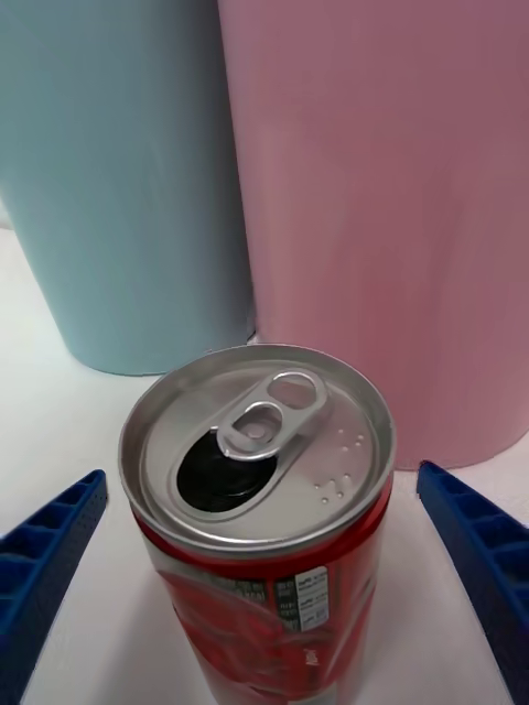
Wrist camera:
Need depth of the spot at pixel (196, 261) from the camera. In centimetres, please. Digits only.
23.5
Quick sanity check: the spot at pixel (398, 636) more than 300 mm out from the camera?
Nope
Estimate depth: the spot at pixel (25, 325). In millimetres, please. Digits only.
335
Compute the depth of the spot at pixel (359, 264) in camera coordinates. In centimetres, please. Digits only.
14.8
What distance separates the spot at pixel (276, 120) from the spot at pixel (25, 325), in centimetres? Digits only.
27.7
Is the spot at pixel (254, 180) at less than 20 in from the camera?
Yep
